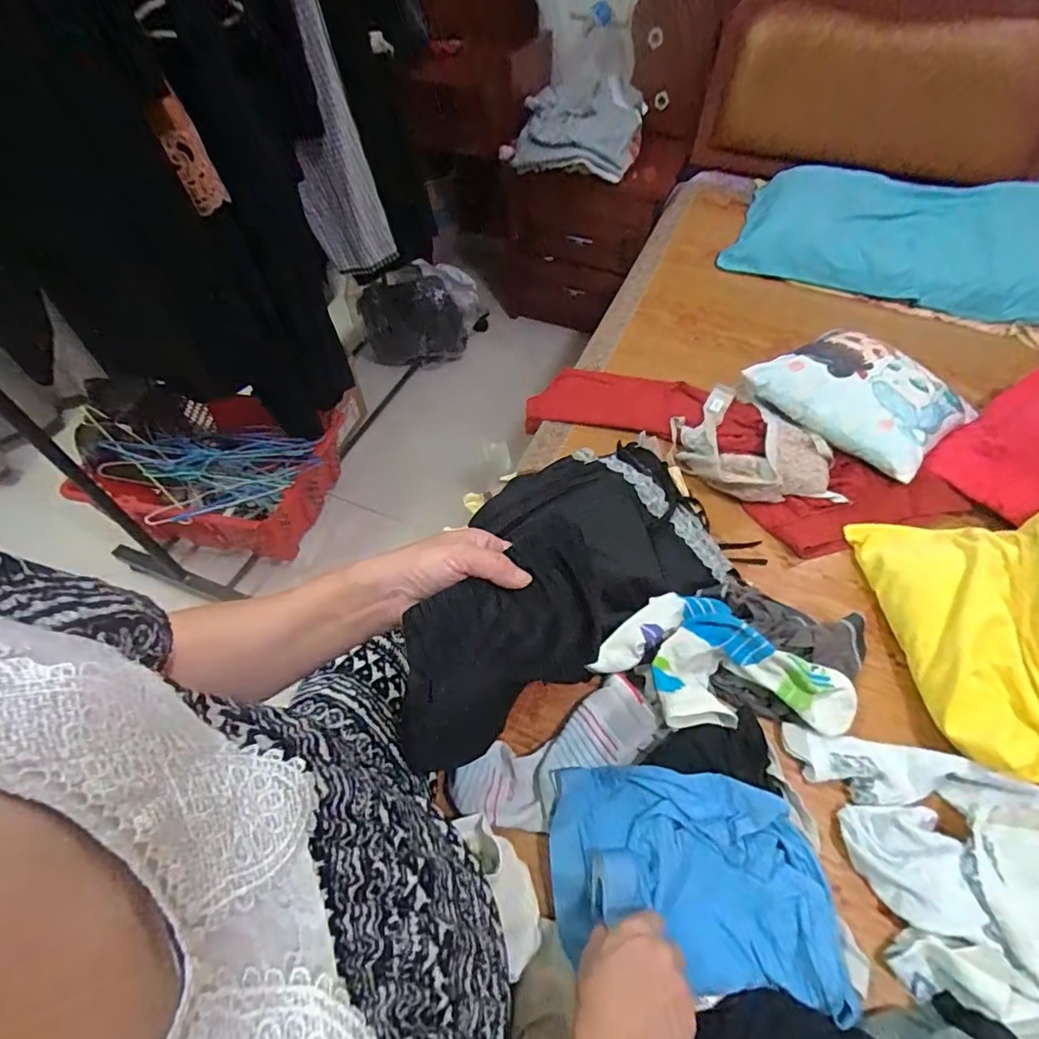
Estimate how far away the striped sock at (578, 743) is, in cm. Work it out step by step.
Edges: (460, 814), (640, 692)
True size ≈ 24.5 cm
Size in the image = √((640 − 460)² + (814 − 692)²) = 217 px
Focal length ≈ 530 px
Depth = focal length × true size / size in the image = 530 × 24.5 / 217 = 59.8 cm
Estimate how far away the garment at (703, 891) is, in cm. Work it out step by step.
Edges: (549, 871), (844, 934)
True size ≈ 29.3 cm
Size in the image = √((844 − 549)² + (934 − 871)²) = 302 px
Depth = focal length × true size / size in the image = 530 × 29.3 / 302 = 51.4 cm
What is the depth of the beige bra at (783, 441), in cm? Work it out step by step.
Edges: (678, 416), (831, 501)
True size ≈ 29.1 cm
Size in the image = √((831 − 678)² + (501 − 416)²) = 175 px
Depth = focal length × true size / size in the image = 530 × 29.1 / 175 = 88.1 cm
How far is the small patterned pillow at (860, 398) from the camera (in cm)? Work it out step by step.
Edges: (747, 367), (920, 469)
True size ≈ 33.6 cm
Size in the image = √((920 − 747)² + (469 − 367)²) = 201 px
Depth = focal length × true size / size in the image = 530 × 33.6 / 201 = 88.6 cm
